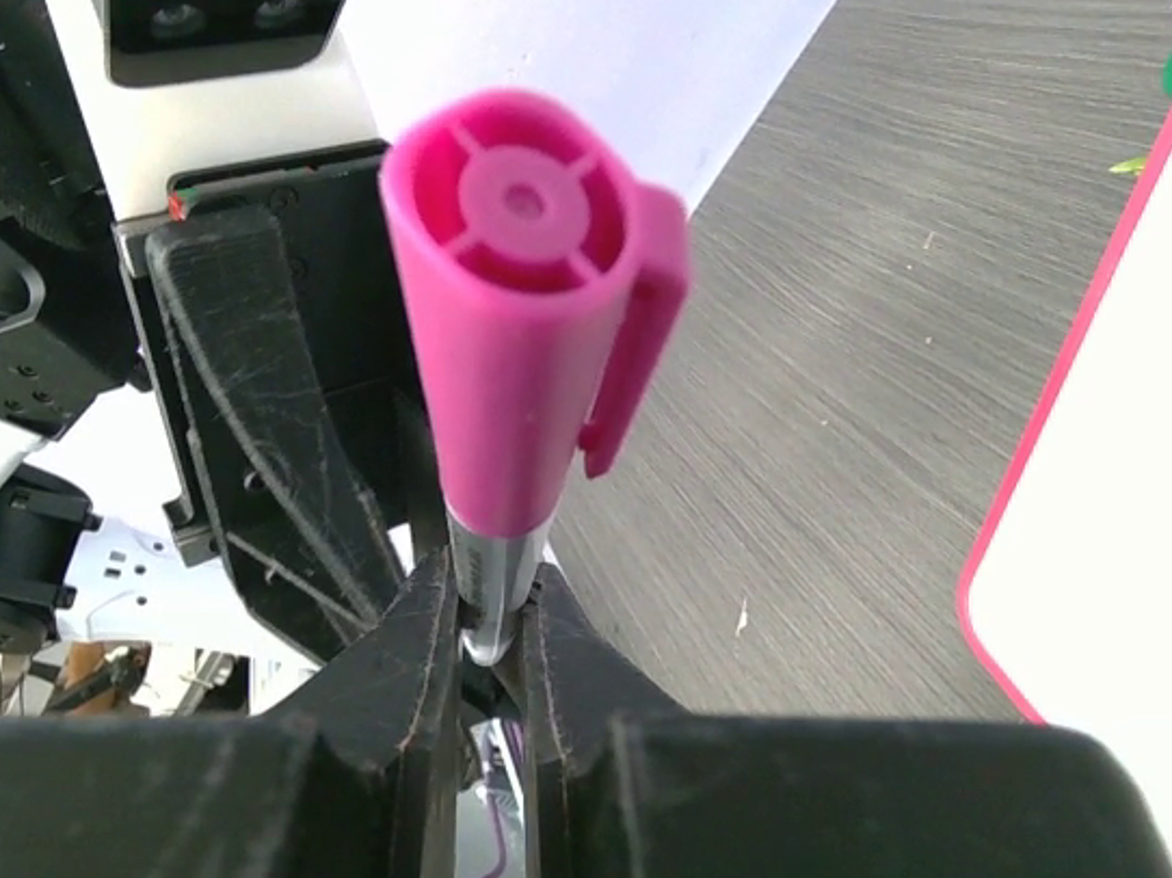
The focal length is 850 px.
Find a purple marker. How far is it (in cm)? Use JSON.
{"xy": [541, 262], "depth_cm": 5.3}
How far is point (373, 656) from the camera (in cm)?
9.6
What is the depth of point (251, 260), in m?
0.159
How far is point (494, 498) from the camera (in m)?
0.080
